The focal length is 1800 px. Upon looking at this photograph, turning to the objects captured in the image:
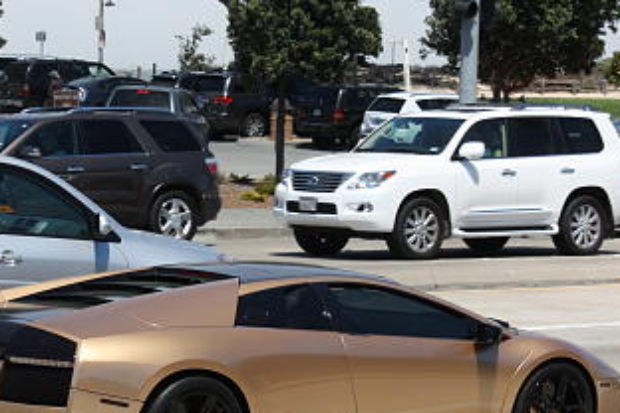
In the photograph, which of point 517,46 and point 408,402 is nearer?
point 408,402

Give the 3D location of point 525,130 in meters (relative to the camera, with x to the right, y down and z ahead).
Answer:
(2.99, -1.06, 25.29)

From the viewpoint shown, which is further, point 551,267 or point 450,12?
point 450,12

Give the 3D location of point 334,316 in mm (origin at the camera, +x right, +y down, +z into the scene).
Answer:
(136, 606, 9918)

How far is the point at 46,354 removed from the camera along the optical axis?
8.87 m

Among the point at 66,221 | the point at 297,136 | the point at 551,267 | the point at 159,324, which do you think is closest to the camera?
the point at 159,324

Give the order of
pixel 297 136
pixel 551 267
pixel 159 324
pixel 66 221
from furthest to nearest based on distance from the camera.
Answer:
1. pixel 297 136
2. pixel 551 267
3. pixel 66 221
4. pixel 159 324

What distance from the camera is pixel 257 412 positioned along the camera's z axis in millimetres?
9362

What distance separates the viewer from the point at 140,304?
30.6 ft

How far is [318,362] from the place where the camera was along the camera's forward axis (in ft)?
31.7

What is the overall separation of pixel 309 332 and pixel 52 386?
1.58 m

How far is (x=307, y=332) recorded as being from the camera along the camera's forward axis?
9.74m

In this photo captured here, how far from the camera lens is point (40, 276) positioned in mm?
11823

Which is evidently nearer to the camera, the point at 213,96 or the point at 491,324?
the point at 491,324

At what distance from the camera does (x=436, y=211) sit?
2407cm

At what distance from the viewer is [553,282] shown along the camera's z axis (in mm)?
22131

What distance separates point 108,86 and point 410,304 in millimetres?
34174

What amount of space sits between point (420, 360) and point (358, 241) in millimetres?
17652

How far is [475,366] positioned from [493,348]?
0.65 ft

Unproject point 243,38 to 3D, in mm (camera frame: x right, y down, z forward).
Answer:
(-1416, -3569, 38319)

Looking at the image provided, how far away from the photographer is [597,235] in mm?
26075

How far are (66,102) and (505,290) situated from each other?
2502 cm

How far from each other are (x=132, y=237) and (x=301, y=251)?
13163 millimetres
